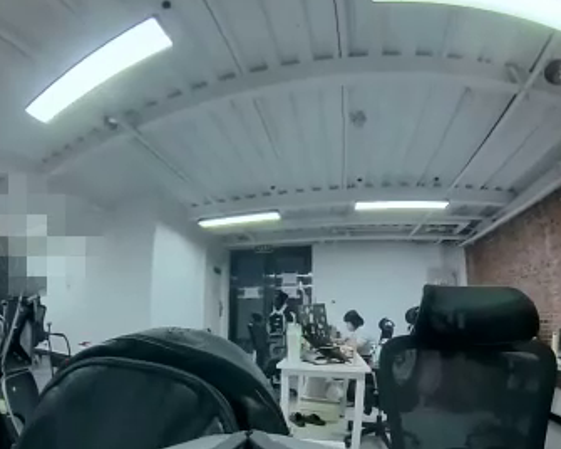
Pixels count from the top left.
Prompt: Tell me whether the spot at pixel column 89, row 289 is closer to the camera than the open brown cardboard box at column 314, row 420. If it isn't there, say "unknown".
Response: unknown

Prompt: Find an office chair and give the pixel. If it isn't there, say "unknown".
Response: column 476, row 377

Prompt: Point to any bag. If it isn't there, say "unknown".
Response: column 133, row 389

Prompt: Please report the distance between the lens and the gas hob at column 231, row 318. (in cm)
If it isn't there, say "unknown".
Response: unknown

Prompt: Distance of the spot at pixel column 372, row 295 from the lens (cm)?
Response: around 406 cm

